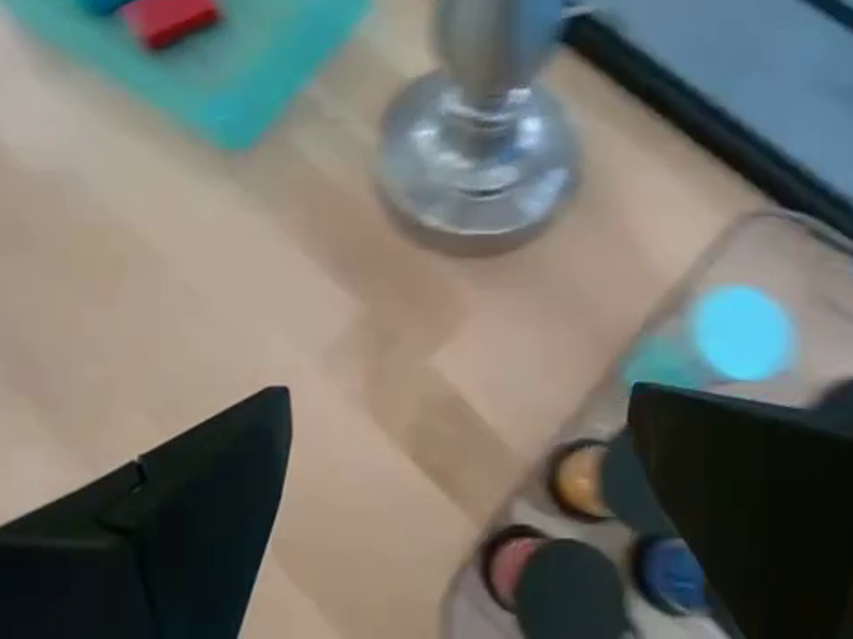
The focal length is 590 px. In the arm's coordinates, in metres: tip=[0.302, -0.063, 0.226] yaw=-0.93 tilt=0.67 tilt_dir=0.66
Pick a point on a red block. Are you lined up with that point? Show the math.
Red block: at (157, 29)
Spot straight below the gripper: (439, 473)
Gap right in the picture ≈ -0.195 m
Gap up in the picture ≈ 0.302 m
Picture right, in the arm's axes = (cos(yaw), sin(yaw)) = (cos(-0.93), sin(-0.93)) = (0.598, -0.802)
Picture up, in the arm's axes = (-sin(yaw), cos(yaw)) = (0.802, 0.598)
Move = gap right · picture right + gap up · picture up = -0.195 · (0.598, -0.802) + 0.302 · (0.802, 0.598) = (0.126, 0.337) m
Target = tip + move = (0.302, -0.063) + (0.126, 0.337) = (0.428, 0.274) m
Distance to move = √(0.126² + 0.337²) = 0.360 m
Lined up (within 0.02 m)? 0.360 ≥ 0.02, so no
